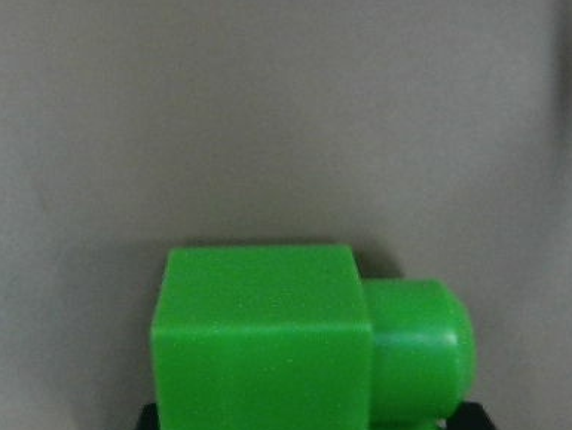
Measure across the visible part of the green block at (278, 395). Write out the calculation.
Physical size ≈ 5.6 cm
Edges: (158, 395), (462, 395)
Size in the image = 462 − 158 = 304 px
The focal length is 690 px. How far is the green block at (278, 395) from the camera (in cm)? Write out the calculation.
Distance = focal length × physical size ÷ size in the image = 690 × 5.6 ÷ 304 = 12.7 cm
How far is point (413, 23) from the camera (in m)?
0.132
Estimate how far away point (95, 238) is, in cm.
14.7
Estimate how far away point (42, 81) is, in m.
0.135
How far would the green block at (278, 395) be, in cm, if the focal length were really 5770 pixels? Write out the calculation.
Distance = focal length × physical size ÷ size in the image = 5770 × 5.6 ÷ 304 = 106.3 cm
